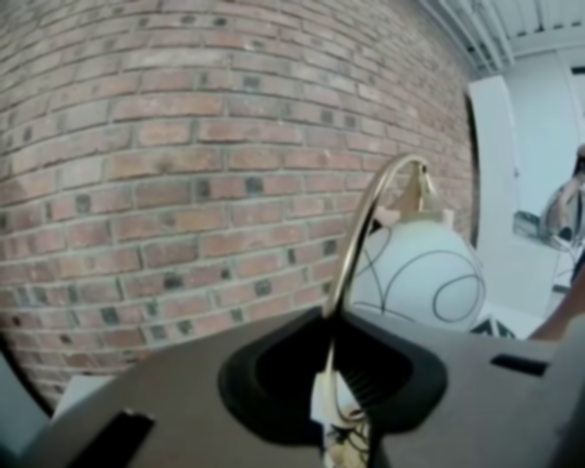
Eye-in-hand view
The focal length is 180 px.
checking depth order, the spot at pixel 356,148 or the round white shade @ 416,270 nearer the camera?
The round white shade @ 416,270.

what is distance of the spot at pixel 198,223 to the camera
35.4 cm.

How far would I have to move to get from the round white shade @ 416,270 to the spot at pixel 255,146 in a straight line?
37.5 cm.

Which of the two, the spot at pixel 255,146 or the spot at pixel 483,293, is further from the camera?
The spot at pixel 255,146.

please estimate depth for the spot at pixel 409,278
10.7 cm.

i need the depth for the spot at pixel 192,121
31.0 cm.

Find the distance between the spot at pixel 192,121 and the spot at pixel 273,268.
36.0 cm.

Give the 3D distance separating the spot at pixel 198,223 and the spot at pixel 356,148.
44.3 cm.

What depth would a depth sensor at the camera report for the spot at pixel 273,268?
42.9 cm.

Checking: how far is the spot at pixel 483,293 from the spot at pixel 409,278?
6.9 cm.

